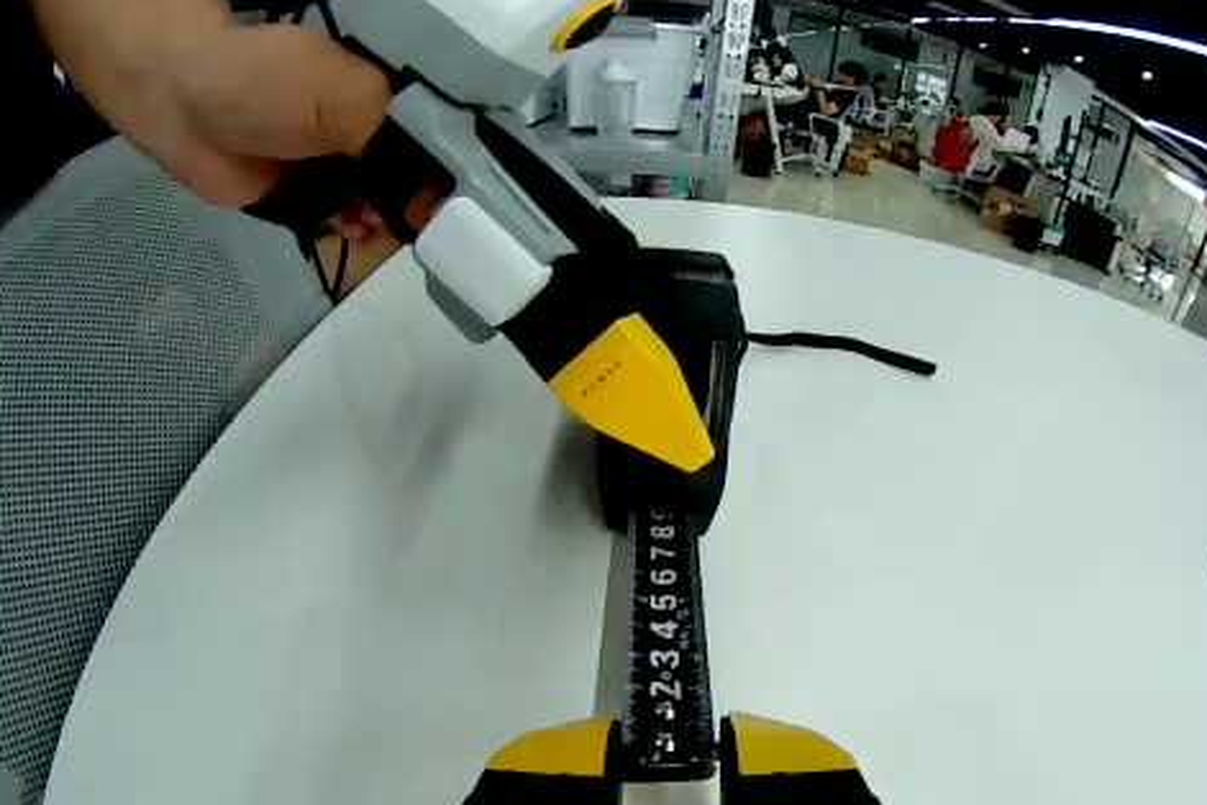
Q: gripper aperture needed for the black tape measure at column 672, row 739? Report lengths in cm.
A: 1.9 cm.
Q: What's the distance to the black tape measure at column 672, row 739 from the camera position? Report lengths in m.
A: 0.115 m.
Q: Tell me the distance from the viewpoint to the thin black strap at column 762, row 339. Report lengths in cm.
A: 29.4 cm.
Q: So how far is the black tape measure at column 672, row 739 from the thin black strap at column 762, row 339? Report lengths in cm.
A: 22.9 cm.
